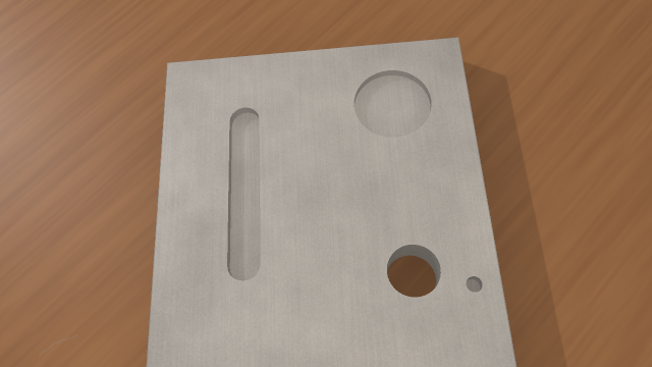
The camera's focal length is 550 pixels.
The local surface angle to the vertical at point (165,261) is 90°.
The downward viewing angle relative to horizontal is 67°.
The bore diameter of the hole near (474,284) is 0.7 centimeters.
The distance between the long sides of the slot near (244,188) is 1.4 centimeters.
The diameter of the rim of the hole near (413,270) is 2.2 centimeters.
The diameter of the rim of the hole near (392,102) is 3.6 centimeters.
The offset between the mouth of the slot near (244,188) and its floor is 0.5 centimeters.
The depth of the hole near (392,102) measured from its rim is 0.4 centimeters.
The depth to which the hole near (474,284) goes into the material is 0.5 centimeters.
